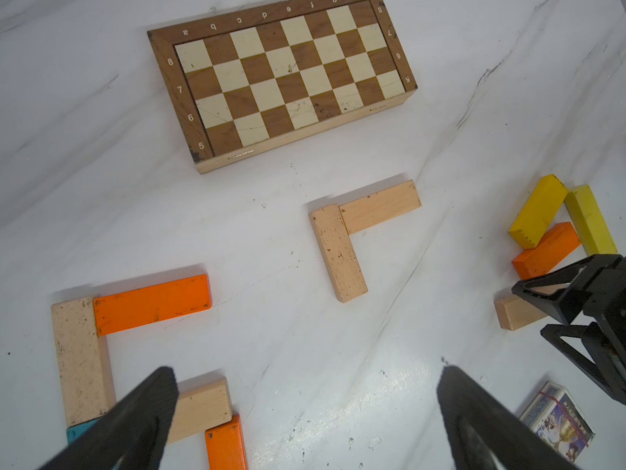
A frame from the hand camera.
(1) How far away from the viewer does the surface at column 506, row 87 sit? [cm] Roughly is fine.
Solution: 36
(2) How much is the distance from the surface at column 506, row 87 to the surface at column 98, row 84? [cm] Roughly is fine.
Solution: 47
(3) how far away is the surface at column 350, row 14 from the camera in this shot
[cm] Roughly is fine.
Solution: 28
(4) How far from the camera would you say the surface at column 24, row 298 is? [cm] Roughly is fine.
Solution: 23
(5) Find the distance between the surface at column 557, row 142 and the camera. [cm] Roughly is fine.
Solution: 37
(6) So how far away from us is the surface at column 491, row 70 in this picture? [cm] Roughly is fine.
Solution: 35
